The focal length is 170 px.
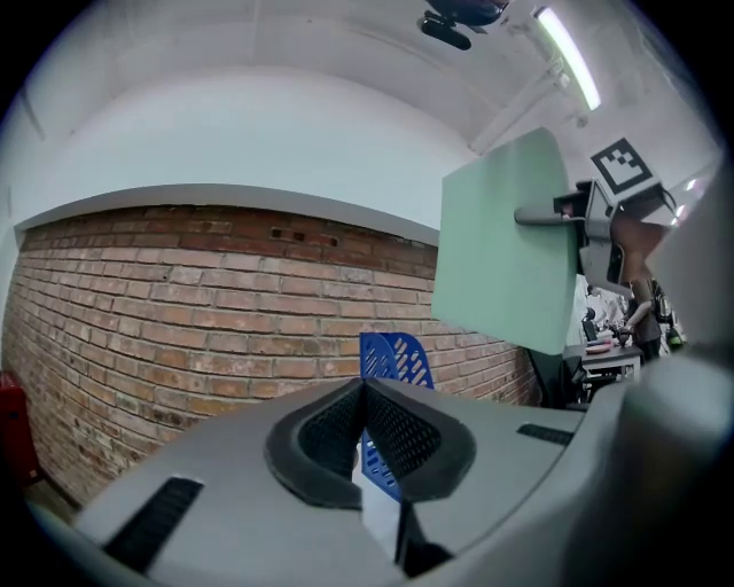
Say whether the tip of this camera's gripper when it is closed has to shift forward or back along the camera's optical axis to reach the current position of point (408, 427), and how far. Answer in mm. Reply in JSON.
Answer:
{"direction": "back", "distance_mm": 43}

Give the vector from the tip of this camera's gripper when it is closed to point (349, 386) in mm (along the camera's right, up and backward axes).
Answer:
(-18, -2, 14)

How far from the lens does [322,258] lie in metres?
0.540

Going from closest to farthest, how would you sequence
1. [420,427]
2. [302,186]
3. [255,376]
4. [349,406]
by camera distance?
[420,427] < [349,406] < [255,376] < [302,186]

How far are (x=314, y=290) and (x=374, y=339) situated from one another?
275mm

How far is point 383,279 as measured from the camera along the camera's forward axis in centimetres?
60.5

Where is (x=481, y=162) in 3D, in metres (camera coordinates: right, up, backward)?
(0.206, 0.235, -0.231)

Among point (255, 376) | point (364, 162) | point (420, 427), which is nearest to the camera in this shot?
point (420, 427)

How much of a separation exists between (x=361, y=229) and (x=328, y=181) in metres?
0.219

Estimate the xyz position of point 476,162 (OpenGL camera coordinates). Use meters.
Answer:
(0.204, 0.243, -0.241)

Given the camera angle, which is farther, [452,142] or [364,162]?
[452,142]

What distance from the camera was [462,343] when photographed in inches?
26.43

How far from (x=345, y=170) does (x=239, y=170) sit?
32.1 cm

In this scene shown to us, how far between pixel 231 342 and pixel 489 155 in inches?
27.26

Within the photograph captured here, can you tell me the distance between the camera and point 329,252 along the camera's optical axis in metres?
0.554

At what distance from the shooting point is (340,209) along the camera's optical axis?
492 mm

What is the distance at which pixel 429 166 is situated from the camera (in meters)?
0.691

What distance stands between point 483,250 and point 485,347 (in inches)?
27.95

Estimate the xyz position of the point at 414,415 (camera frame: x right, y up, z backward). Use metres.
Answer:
(0.021, -0.053, -0.065)

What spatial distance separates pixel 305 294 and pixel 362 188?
36.9 centimetres

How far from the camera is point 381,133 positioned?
634mm

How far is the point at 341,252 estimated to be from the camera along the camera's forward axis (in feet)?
1.870

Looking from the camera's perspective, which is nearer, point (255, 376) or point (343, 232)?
point (255, 376)

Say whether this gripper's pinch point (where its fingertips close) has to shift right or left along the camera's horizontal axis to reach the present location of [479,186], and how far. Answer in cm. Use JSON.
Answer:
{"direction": "right", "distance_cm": 19.1}

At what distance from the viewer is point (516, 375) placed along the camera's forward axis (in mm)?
793

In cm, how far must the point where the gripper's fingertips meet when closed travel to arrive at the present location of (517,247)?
24.7

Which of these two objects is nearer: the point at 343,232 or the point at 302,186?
the point at 302,186
